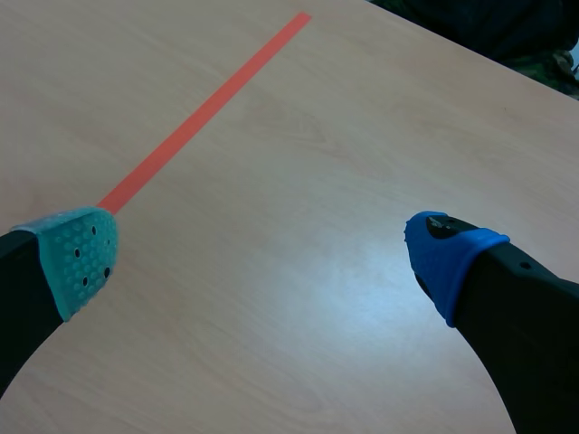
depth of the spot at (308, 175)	15in
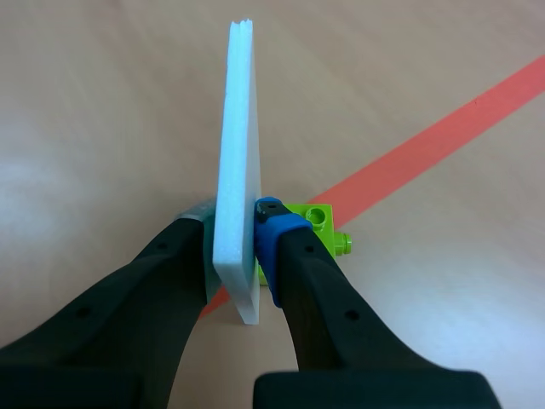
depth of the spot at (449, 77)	8in
